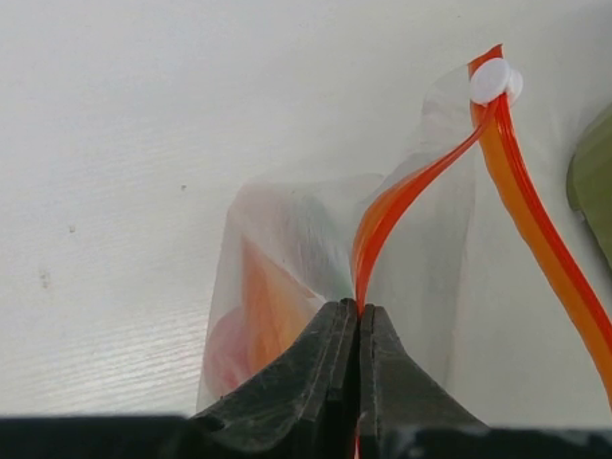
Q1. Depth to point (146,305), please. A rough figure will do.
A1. Point (146,305) sits about 0.39 m away.

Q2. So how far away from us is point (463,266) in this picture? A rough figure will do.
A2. Point (463,266) sits about 0.41 m away.

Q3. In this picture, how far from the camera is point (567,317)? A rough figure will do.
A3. Close to 0.40 m.

